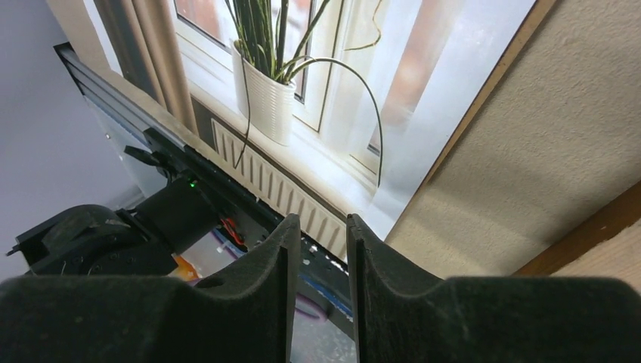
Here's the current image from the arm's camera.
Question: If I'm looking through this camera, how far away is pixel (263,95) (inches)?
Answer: ~7.2 inches.

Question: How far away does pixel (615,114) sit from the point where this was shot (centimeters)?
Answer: ~8.6 centimeters.

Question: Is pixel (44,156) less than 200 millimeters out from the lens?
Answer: No.

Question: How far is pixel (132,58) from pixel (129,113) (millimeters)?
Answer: ~125 millimeters.

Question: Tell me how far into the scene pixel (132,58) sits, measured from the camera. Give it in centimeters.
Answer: ~27.3 centimeters.

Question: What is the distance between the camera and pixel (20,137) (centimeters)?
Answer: ~43.4 centimeters.

